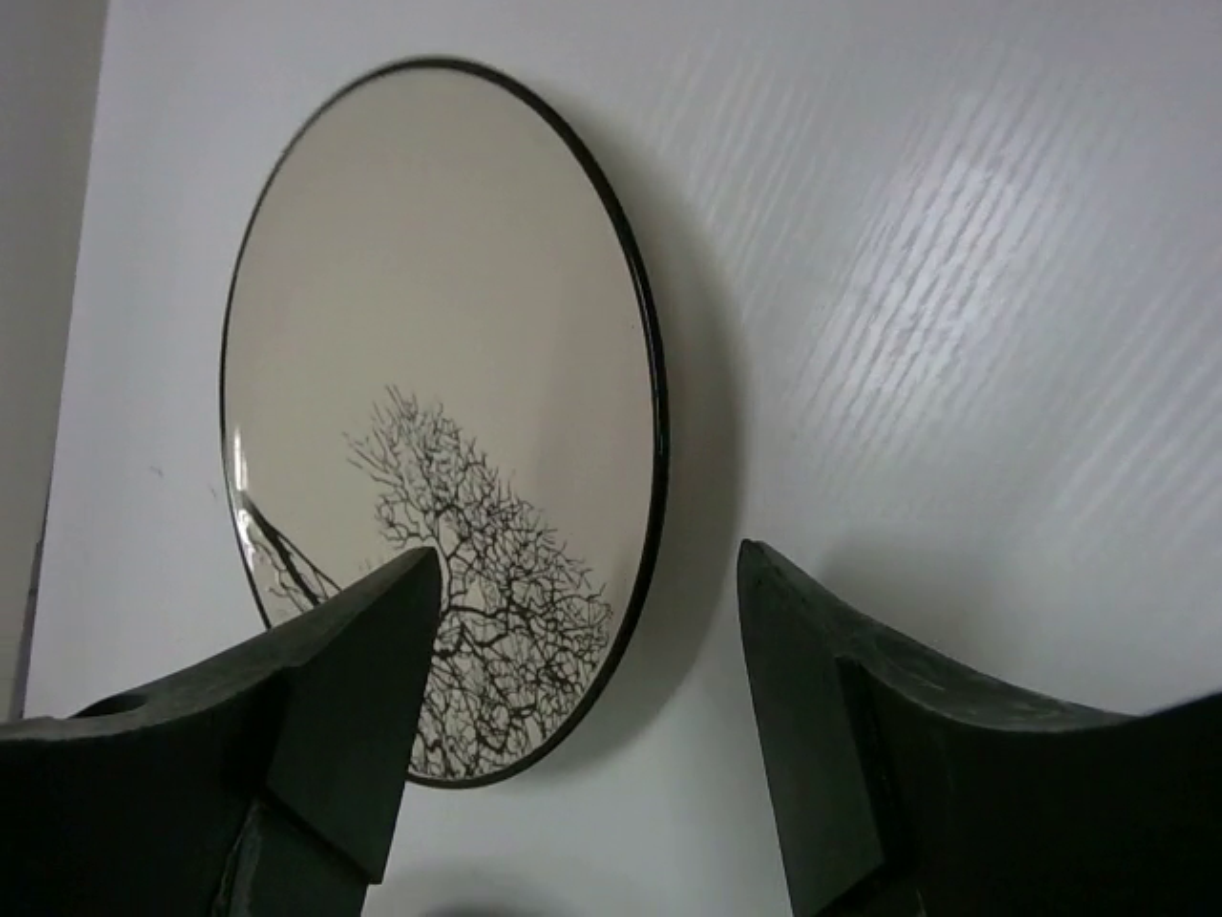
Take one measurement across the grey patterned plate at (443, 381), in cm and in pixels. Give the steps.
Real size ≈ 20.9 cm
Edges: (443, 60), (443, 784)
Size in the image = 784 − 60 = 724 px
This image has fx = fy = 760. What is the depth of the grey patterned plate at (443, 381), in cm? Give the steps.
Distance from the camera = focal length × real size / size in the image = 760 × 20.9 / 724 = 21.9 cm
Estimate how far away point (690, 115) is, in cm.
18.2
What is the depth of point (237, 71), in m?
0.319
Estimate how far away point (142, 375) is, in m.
0.395
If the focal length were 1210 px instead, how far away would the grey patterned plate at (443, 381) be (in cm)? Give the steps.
Distance from the camera = focal length × real size / size in the image = 1210 × 20.9 / 724 = 34.9 cm
